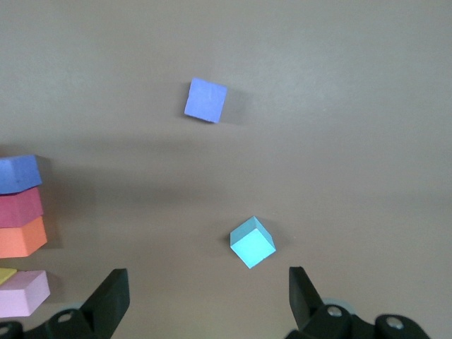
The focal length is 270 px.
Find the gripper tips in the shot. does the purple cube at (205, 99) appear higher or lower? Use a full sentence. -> The purple cube at (205, 99) is higher in the shot.
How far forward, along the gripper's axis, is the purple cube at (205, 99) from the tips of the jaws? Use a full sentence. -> The purple cube at (205, 99) lies ahead of the gripper tips, along the gripper axis, by 29.6 centimetres.
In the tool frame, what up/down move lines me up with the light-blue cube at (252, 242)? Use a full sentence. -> In the gripper's own frame, the vertical correction needed to align with the light-blue cube at (252, 242) is 11.0 centimetres down.
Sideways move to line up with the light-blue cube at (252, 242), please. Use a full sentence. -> The side-to-side move that centers the gripper on the light-blue cube at (252, 242) is 5.9 centimetres right.
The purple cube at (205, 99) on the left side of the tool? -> yes
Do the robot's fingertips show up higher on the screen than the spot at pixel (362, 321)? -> Yes.
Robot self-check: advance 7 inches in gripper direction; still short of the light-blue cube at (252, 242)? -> yes
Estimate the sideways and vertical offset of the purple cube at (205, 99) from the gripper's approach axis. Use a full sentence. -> In the gripper's frame, pointing the fingers straight at the purple cube at (205, 99) calls for a shift of 2.2 centimetres left and 14.2 centimetres up.
